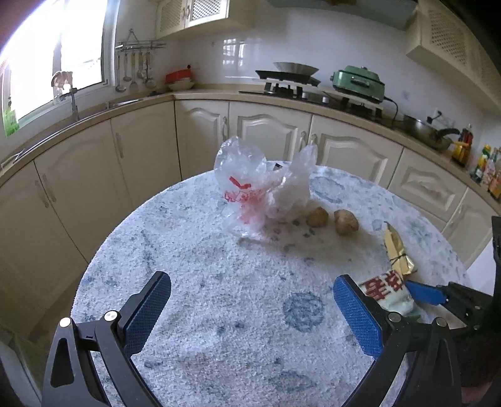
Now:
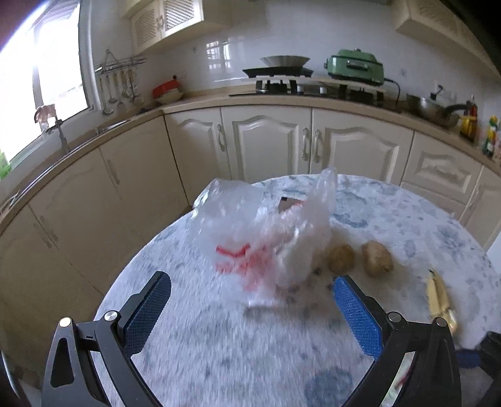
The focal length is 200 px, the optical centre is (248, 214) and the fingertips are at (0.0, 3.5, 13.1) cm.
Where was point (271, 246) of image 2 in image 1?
[265, 189]
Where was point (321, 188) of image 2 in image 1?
[305, 155]
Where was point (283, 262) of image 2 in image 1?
[273, 196]
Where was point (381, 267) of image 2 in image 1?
[348, 225]
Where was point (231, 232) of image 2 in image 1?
[240, 172]
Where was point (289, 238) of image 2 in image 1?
[278, 183]
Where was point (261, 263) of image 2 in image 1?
[257, 201]
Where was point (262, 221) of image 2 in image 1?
[261, 172]
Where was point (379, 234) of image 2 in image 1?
[351, 210]
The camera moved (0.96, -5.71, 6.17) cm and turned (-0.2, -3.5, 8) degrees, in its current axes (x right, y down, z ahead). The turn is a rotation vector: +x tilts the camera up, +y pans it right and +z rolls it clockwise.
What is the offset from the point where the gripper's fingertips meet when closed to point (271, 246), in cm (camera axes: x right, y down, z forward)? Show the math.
Same point in image 1: (265, 189)
Lens distortion: small
Without the rotation = (265, 189) rotated by (0.2, 3.5, -8) degrees = (274, 185)
Parallax in y = 185 − 246 = -61 px
Pixels from centre = 185 − 214 = -29 px
Depth = (focal length × move down − pixels from centre × move ahead) / parallax = (200 × (-5.71) − (-29) × 6.17) / (-61) = (-1142 − (-178.93)) / (-61) = -963.07 / (-61) = 15.8 cm
Right of the camera = (x − centre x) × depth / focal length = (271 − 248) × 15.8 / 200 = 1.8 cm
Down from the camera = (y − centre y) × depth / focal length = (246 − 214) × 15.8 / 200 = 2.5 cm
From the fingertips = (right, down, depth) − fingertips = (1.8, 2.5, 15.8) − (0.0, 3.5, 13.1) = (1.8, -1.0, 2.7) cm
Would the fingertips close on that exact spot? no
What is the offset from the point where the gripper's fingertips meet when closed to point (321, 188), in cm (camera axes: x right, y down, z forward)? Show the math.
Same point in image 1: (305, 155)
Lens distortion: too large to triangulate
Depth ≈ 16.7 cm
Right of the camera ≈ 6.4 cm
Down from the camera ≈ -2.4 cm
From the fingertips = (right, down, depth) − fingertips = (6.4, -2.4, 16.7) − (0.0, 3.5, 13.1) = (6.4, -5.9, 3.6) cm
Would the fingertips close on that exact spot? no
